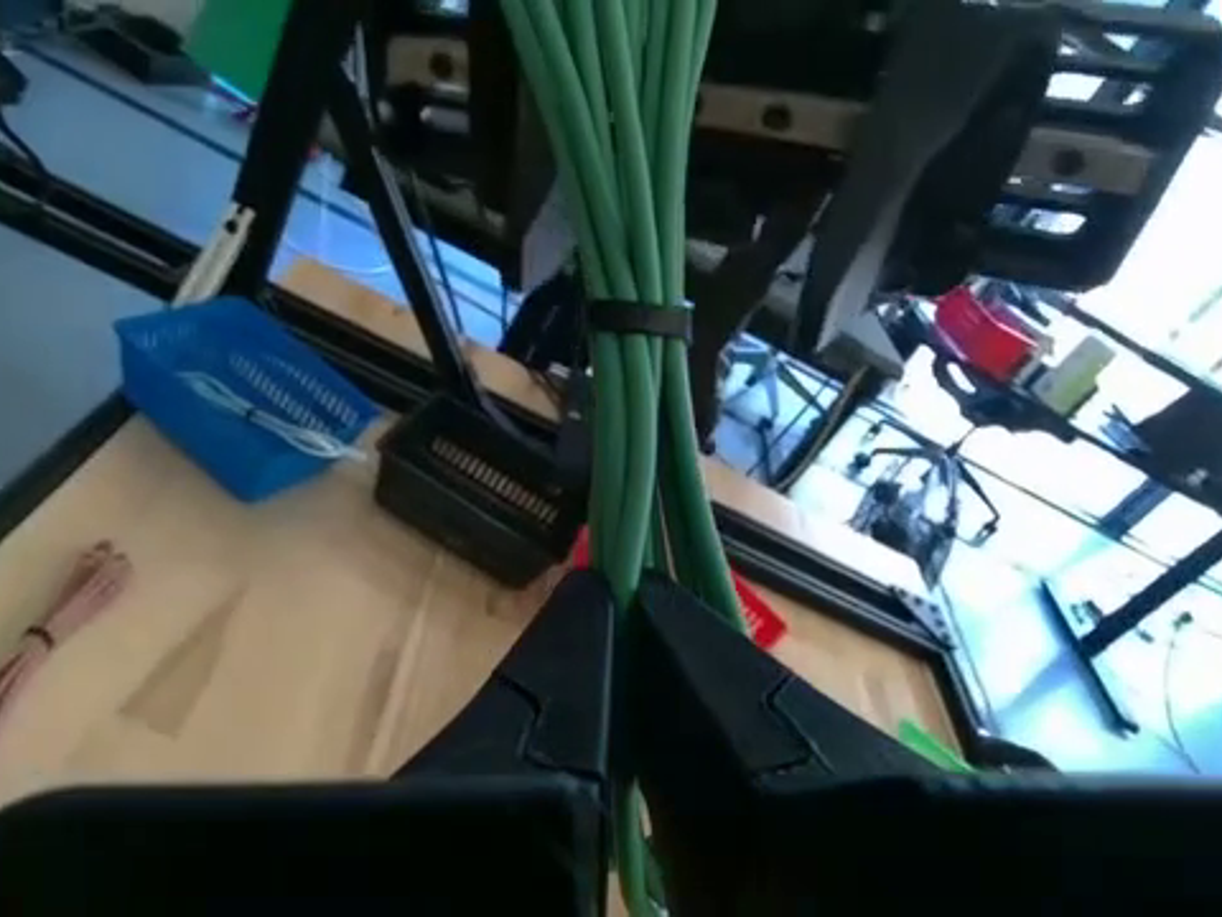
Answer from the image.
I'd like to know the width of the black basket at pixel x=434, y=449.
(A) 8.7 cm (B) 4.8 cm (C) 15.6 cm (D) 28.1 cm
C
